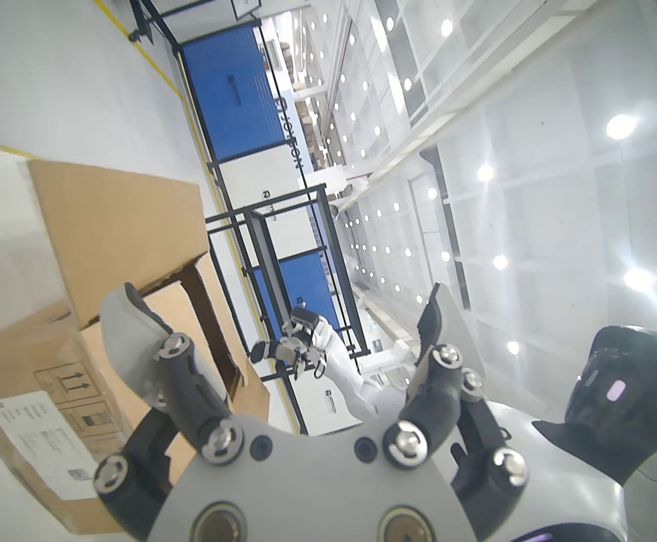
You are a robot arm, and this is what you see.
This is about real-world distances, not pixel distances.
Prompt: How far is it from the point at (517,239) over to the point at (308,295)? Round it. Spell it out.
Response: three hundred forty-seven centimetres

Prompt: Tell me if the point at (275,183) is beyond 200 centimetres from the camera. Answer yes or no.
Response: yes

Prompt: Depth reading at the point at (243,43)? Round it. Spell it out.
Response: two hundred seventy centimetres

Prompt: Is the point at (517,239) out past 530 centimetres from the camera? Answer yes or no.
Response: no

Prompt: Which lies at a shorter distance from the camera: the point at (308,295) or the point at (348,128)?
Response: the point at (308,295)

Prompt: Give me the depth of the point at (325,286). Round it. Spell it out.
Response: three hundred thirty-four centimetres

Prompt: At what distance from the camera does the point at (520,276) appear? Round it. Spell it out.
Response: three hundred eighty centimetres

